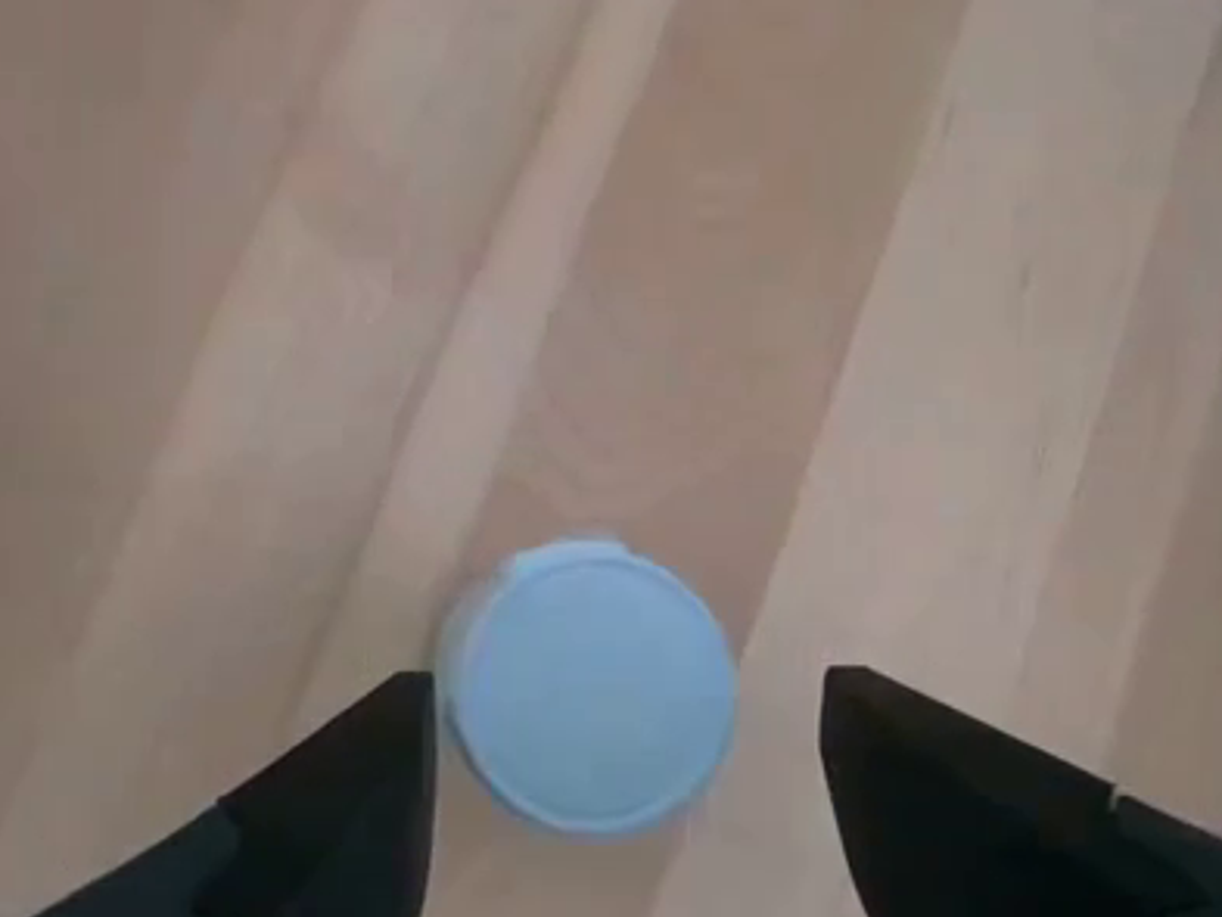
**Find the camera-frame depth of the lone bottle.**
3.7 inches

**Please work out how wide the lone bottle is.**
1.1 inches

